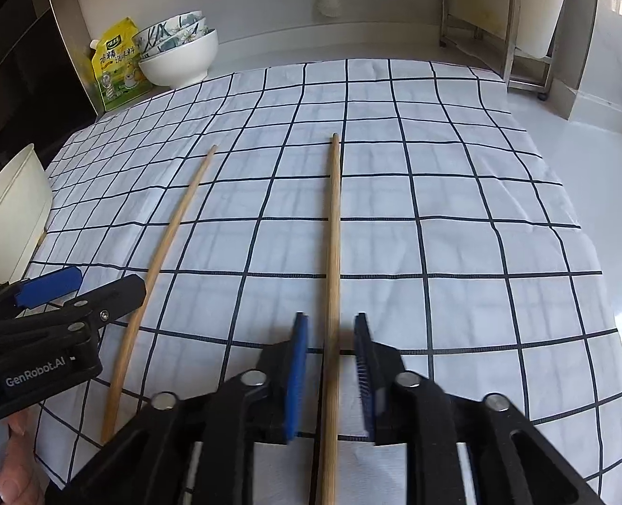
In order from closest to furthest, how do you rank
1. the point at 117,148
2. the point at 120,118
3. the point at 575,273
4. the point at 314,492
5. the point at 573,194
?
the point at 314,492
the point at 575,273
the point at 573,194
the point at 117,148
the point at 120,118

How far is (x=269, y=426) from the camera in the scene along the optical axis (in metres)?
0.066

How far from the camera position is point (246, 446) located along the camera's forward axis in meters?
0.055

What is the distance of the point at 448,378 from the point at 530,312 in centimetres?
5.7

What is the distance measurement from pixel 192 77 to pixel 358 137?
325 millimetres

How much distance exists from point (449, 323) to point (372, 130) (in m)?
0.162

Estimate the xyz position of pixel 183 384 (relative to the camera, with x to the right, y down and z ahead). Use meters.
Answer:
(-0.063, 0.064, 0.121)

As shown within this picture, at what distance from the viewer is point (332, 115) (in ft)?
0.782

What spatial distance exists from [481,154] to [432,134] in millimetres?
43

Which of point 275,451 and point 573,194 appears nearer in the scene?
point 275,451

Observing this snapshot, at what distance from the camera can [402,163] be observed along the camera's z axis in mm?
186

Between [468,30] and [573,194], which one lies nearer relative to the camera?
[573,194]

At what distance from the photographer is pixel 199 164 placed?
0.224 meters

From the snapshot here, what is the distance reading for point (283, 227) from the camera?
168 mm

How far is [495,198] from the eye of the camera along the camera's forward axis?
156 mm

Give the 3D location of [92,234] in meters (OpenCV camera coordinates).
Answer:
(-0.191, -0.016, 0.200)

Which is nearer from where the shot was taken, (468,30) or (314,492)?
(314,492)

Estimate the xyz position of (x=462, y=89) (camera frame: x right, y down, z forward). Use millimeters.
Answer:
(151, -169, 233)

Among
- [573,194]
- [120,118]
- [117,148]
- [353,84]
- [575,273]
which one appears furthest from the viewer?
[120,118]

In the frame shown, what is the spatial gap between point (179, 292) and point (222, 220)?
5.4 cm

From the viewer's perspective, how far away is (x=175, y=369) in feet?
0.414

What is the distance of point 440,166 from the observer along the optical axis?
0.179 metres

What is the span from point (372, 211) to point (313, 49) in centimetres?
38.8
